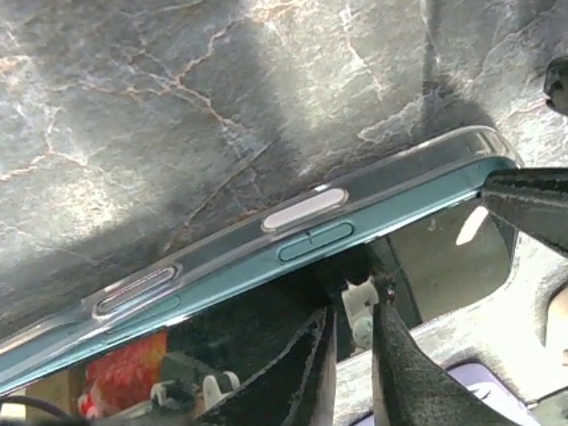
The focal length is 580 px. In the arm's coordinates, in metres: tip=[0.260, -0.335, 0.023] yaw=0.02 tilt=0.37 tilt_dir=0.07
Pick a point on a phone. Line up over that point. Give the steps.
Phone: pixel (398, 213)
Where the gripper would land: (346, 303)
Error right in the image ≈ 0.012 m
Error up in the image ≈ 0.033 m
Image right, in the arm's axes = (cos(yaw), sin(yaw)) = (cos(0.02), sin(0.02)) = (1.000, 0.020)
Image up, in the arm's axes = (-sin(yaw), cos(yaw)) = (-0.020, 1.000)
Move = error right · image right + error up · image up = 0.012 · (1.000, 0.020) + 0.033 · (-0.020, 1.000) = (0.011, 0.033) m
Goal = tip + move = (0.260, -0.335) + (0.011, 0.033) = (0.271, -0.302) m
Length of the move = √(0.011² + 0.033²) = 0.035 m
Lined up to begin with (within 0.02 m)? 0.035 ≥ 0.02, so no
